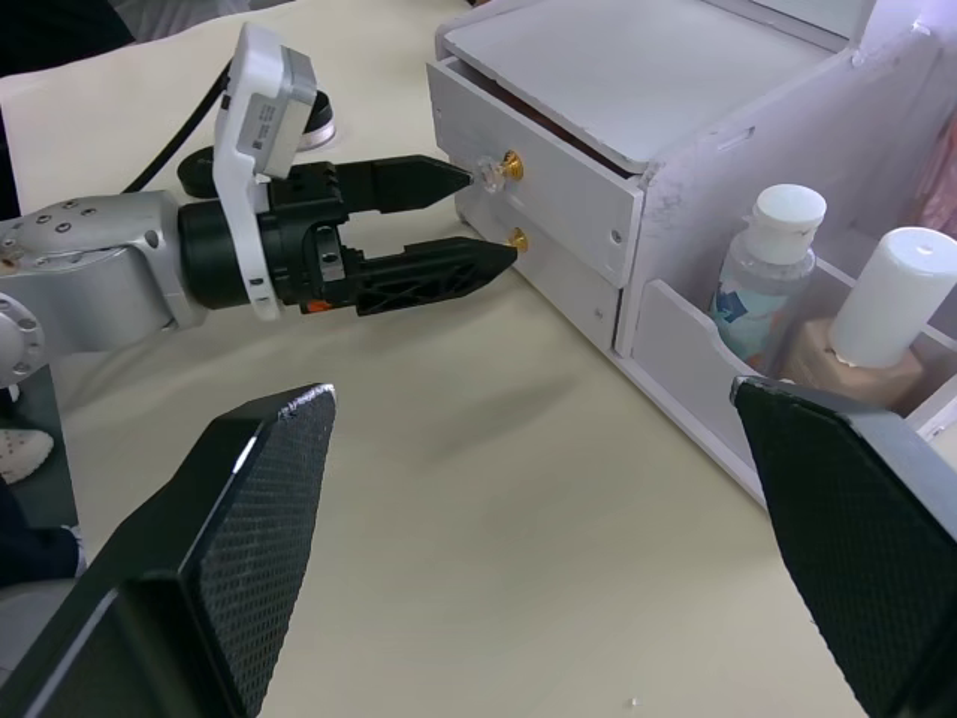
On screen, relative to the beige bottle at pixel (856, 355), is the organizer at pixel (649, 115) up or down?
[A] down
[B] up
B
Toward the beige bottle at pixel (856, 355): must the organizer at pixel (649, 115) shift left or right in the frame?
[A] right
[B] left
A
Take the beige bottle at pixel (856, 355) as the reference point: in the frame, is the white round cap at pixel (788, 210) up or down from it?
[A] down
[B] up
B
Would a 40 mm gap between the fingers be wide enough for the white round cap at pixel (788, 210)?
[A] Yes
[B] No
A
